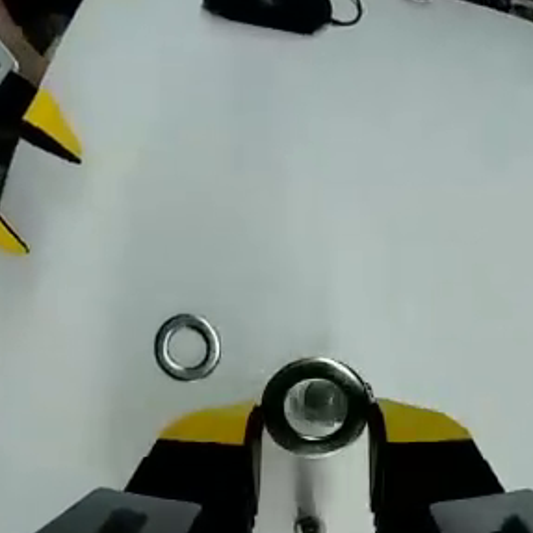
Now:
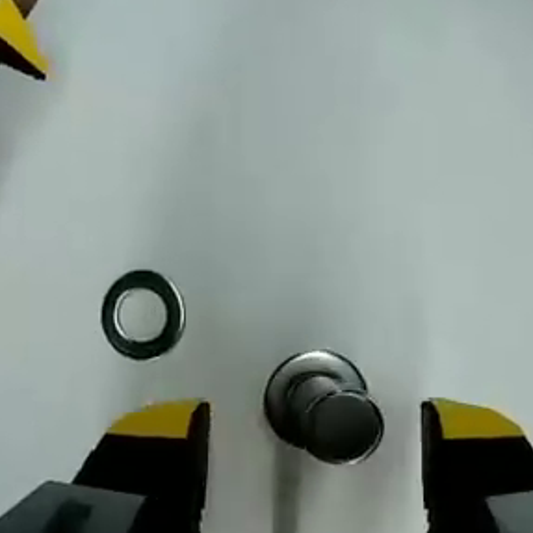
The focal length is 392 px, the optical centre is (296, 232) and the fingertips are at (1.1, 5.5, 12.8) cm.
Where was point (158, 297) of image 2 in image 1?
[198, 334]
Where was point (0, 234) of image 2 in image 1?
[50, 295]
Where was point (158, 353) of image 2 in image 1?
[202, 376]
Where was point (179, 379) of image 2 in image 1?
[219, 393]
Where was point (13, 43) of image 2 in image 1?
[53, 134]
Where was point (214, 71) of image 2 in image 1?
[219, 153]
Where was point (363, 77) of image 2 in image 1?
[336, 152]
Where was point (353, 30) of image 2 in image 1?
[326, 110]
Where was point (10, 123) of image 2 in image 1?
[43, 197]
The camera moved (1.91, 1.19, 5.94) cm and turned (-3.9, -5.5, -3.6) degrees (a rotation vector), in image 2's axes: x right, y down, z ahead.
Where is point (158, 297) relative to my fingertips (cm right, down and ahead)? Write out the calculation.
Same point in image 1: (198, 334)
Lens distortion: small
Corrected for the turn = (198, 334) rotated by (3.9, 5.5, 3.6) degrees = (233, 299)
Parallax in x = 233 - 158 = 75 px
Pixels from centre = 233 - 296 = -63 px
Depth = (focal length · move right - pixels from centre · move ahead) / parallax = (392 · 1.91 - (-63) · 5.94) / 75 = (748.72 - (-374.22)) / 75 = 1122.94 / 75 = 15.0 cm
Right of the camera ≈ -5.6 cm
Down from the camera ≈ 2.6 cm
Offset = (right, down, depth) - fingertips = (-5.6, 2.6, 15.0) - (1.1, 5.5, 12.8) = (-6.7, -2.9, 2.2) cm
Between the fingers? no
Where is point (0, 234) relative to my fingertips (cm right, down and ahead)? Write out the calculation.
Same point in image 1: (50, 295)
Lens distortion: too large to triangulate
Depth ≈ 15.2 cm
Right of the camera ≈ -14.5 cm
Down from the camera ≈ 0.1 cm
Offset = (right, down, depth) - fingertips = (-14.5, 0.1, 15.2) - (1.1, 5.5, 12.8) = (-15.6, -5.4, 2.4) cm
Between the fingers? no
